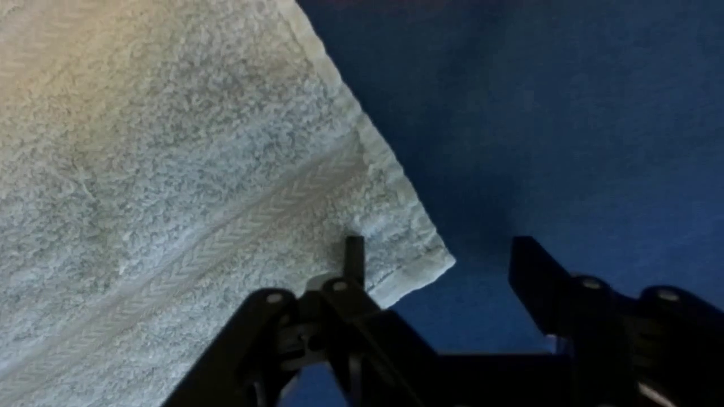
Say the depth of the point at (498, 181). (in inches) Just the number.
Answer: 6.5
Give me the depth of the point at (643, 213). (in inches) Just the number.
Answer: 6.7
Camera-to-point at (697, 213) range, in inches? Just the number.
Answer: 6.7
